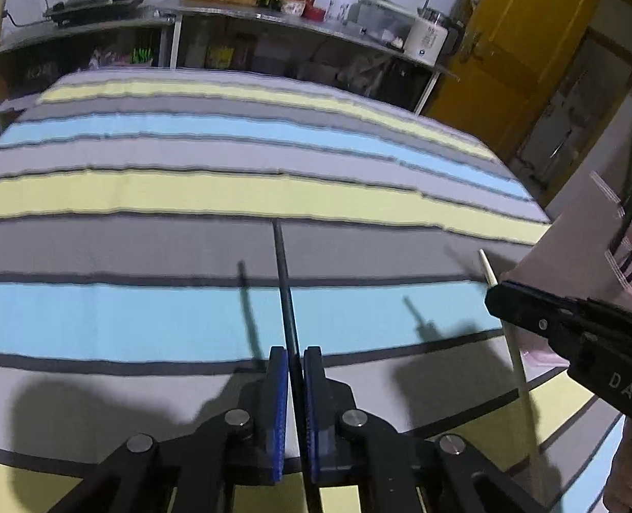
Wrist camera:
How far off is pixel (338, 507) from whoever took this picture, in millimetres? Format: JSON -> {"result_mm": 114}
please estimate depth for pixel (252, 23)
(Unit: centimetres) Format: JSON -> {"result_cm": 104.0}
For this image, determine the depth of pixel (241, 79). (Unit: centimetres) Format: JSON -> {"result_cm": 38.0}
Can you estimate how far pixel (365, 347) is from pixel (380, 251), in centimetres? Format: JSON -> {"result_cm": 8.0}
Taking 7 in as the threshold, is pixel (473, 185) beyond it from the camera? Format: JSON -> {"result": true}
